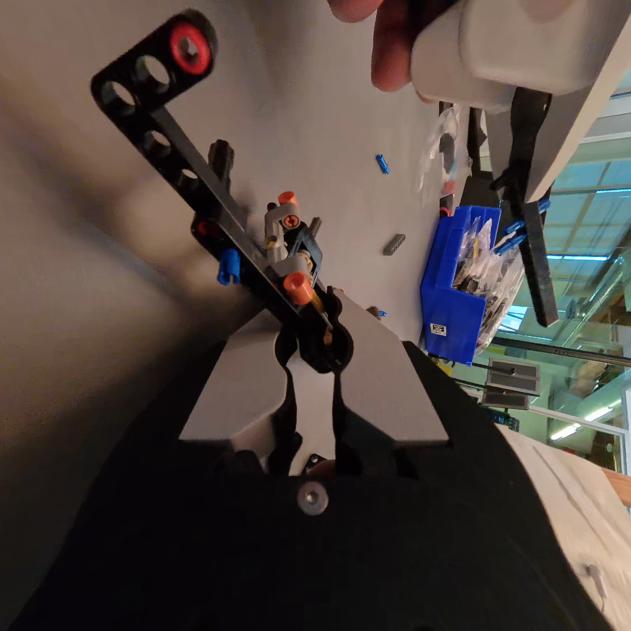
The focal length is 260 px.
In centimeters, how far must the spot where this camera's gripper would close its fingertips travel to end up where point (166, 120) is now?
10.4

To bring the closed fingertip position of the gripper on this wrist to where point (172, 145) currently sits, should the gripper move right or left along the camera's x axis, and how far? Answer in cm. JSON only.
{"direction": "left", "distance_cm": 3.2}

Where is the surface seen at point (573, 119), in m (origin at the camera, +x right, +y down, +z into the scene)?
(0.093, -0.071, 0.096)

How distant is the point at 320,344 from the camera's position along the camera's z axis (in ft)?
0.364

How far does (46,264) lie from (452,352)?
667 mm

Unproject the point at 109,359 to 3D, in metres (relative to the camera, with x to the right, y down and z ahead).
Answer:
(-0.062, 0.013, 0.079)

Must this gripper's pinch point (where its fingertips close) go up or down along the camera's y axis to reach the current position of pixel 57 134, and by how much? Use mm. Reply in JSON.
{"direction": "up", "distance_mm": 28}

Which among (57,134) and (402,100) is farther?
(402,100)

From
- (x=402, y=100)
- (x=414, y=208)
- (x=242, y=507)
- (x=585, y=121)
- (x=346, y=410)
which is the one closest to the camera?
(x=242, y=507)

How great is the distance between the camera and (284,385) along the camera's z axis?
0.077 m

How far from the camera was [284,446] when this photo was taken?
162mm

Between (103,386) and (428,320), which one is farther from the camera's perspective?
(428,320)

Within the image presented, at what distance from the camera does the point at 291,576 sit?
0.133 feet

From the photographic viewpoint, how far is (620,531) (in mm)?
285

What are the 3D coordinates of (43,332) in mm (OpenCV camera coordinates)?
(-68, 4, 67)

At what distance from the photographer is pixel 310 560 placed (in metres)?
0.042

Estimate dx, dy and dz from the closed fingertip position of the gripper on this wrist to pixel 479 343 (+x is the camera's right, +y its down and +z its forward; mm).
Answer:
(344, 74, 402)

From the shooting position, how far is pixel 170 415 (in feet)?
0.223

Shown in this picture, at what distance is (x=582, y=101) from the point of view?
9.2 cm

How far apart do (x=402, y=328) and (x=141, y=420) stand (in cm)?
38.0

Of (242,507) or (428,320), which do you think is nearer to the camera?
(242,507)

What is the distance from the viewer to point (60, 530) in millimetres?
75

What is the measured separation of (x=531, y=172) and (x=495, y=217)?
484 millimetres

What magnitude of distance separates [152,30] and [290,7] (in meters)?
0.081

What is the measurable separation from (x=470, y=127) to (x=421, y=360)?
1.087 metres

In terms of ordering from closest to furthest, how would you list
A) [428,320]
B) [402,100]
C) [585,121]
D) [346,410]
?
[346,410]
[585,121]
[402,100]
[428,320]

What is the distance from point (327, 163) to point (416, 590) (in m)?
0.183
